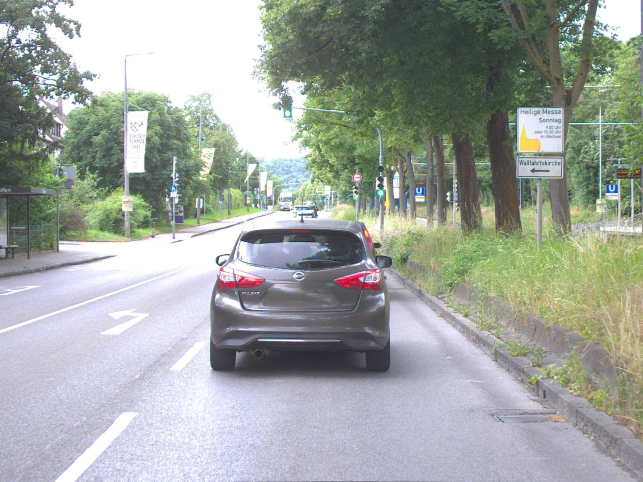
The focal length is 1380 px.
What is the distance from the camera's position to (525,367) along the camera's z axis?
13.1 m

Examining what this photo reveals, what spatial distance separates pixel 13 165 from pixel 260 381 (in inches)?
1480

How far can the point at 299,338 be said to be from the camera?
1254 centimetres

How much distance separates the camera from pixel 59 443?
9.22 metres

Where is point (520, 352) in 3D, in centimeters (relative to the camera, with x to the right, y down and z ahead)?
(205, 114, 1417)

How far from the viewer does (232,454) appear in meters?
8.99

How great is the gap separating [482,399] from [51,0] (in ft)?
116

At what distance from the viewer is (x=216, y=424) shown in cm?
1025

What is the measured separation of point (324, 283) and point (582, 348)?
2400 millimetres

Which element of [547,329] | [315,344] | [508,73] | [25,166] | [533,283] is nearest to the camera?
[315,344]

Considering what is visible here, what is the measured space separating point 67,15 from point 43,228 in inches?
432

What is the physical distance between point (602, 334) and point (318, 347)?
2.55m

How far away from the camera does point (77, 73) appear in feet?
149

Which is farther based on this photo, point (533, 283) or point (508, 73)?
point (508, 73)

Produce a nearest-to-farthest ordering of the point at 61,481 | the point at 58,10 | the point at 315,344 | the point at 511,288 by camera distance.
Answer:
1. the point at 61,481
2. the point at 315,344
3. the point at 511,288
4. the point at 58,10

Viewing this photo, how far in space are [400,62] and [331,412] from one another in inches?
977

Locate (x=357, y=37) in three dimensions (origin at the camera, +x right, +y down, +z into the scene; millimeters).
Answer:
(772, -4308, 29389)

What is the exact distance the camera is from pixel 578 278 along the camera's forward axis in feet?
48.1

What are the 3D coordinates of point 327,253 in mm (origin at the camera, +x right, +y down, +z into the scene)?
(55, 113, 12842)

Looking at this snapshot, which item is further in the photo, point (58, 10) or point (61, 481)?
point (58, 10)

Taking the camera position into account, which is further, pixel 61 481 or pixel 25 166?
pixel 25 166

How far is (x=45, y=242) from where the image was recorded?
53472mm

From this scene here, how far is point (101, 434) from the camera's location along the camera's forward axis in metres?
9.57
